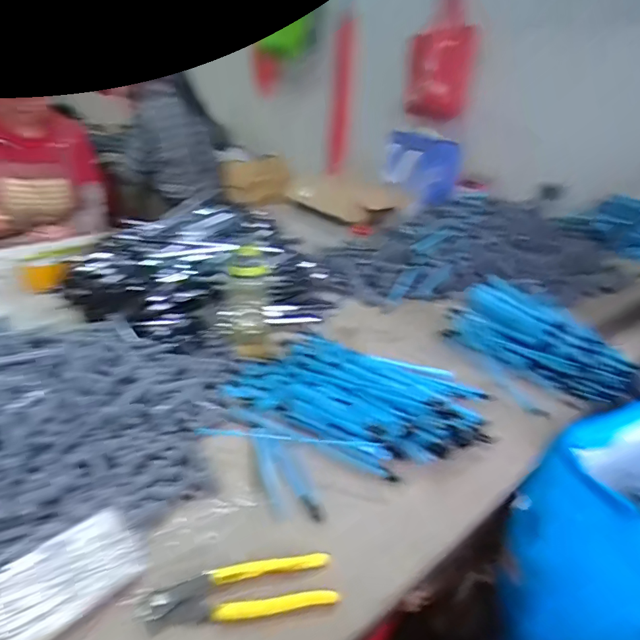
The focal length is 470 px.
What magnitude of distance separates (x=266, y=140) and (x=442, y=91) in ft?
3.08

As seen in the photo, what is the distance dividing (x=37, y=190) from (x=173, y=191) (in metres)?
0.58

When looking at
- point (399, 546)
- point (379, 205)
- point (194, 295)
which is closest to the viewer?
point (399, 546)

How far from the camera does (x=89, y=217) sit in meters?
1.40

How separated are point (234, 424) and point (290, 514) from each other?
15.0cm

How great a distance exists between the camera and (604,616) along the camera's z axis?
1.500 feet

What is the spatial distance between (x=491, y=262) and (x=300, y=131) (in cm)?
147.0

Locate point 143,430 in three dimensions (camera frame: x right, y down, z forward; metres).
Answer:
(-0.220, 0.137, 0.574)

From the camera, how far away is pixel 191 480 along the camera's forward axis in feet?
1.70

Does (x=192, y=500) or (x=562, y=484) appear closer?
(x=192, y=500)

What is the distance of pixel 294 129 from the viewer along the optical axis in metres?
2.19

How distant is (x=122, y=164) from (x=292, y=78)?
0.83 metres

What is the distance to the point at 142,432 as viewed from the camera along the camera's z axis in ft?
1.88

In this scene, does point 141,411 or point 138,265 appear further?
point 138,265

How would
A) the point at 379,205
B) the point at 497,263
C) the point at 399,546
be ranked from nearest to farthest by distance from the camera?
the point at 399,546 → the point at 497,263 → the point at 379,205

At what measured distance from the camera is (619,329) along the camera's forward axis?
1.06 m

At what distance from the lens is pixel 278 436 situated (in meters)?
0.58

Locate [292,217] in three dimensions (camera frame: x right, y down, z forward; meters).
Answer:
(-0.083, -0.312, 1.437)

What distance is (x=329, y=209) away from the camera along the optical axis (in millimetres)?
1406

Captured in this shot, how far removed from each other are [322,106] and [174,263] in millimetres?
1500

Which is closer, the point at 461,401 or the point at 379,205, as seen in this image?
the point at 461,401

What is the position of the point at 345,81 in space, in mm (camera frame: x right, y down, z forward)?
(100, -965, 1934)

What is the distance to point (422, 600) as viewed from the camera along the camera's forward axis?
680mm
